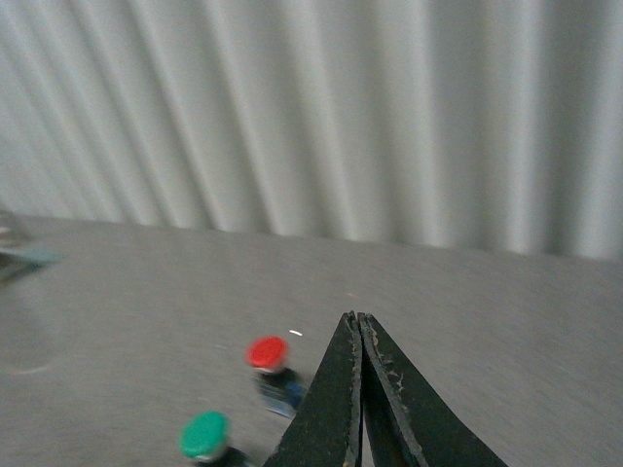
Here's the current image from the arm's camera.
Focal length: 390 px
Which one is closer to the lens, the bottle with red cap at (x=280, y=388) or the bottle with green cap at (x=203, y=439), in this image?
The bottle with green cap
